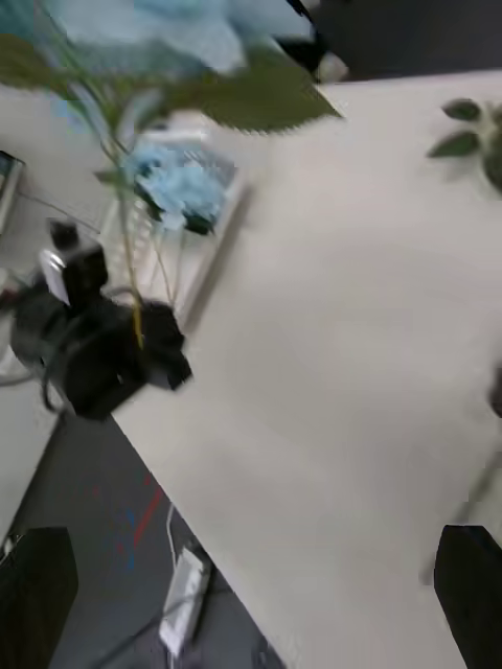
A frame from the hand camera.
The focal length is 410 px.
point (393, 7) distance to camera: 157 centimetres
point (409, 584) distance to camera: 41 centimetres
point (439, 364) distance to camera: 44 centimetres
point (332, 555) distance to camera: 47 centimetres
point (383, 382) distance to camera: 48 centimetres
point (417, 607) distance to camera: 40 centimetres
